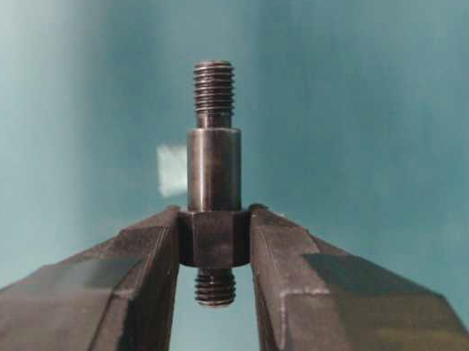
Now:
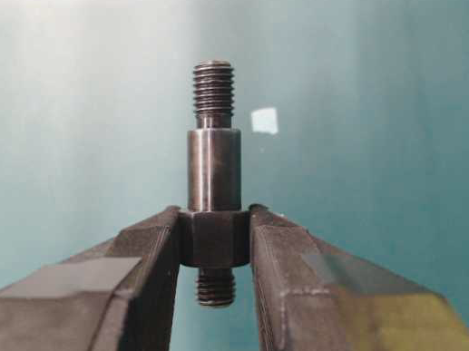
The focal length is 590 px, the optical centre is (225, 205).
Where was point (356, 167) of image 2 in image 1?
[275, 8]
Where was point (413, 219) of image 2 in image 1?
[336, 72]
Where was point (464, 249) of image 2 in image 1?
[390, 109]
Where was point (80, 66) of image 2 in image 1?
out of view
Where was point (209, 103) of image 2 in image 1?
moved
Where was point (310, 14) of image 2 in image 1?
out of view
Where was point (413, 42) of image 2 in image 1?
out of view
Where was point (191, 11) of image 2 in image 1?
out of view
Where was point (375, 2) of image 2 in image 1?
out of view
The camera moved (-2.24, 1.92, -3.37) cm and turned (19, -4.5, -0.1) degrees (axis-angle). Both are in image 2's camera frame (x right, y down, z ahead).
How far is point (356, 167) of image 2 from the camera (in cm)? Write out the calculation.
Match in image 1: (275, 8)
Lens distortion: small
Without the rotation = (275, 8) rotated by (-19, 4.5, 0.1) degrees = (319, 210)
Disparity in y = 210 - 167 = 43 px
Pixels from centre = 210 - 205 = 5 px
Depth = (focal length · move down - pixels from centre · move ahead) / disparity = (590 · 1.92 - 5 · (-3.37)) / 43 = (1132.8 - (-16.85)) / 43 = 1149.65 / 43 = 26.7 cm
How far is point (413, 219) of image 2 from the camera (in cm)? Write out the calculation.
Match in image 1: (336, 72)
Lens distortion: small
Without the rotation = (336, 72) rotated by (-19, 4.5, 0.1) degrees = (383, 270)
Disparity in y = 270 - 219 = 51 px
Pixels from centre = 270 - 205 = 65 px
Depth = (focal length · move down - pixels from centre · move ahead) / disparity = (590 · 1.92 - 65 · (-3.37)) / 51 = (1132.8 - (-219.05)) / 51 = 1351.85 / 51 = 26.5 cm
